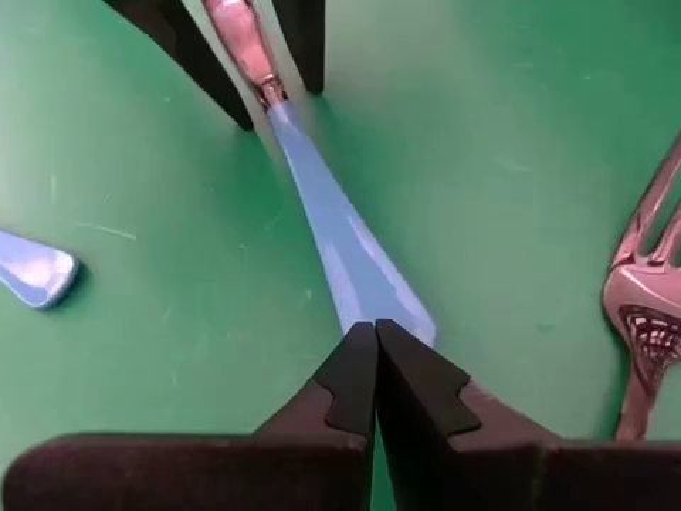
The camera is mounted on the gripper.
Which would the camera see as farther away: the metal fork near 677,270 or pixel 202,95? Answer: pixel 202,95
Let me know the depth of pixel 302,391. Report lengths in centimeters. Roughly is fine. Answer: 7
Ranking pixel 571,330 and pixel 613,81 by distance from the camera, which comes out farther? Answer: pixel 613,81
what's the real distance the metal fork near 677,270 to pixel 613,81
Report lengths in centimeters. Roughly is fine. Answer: 6
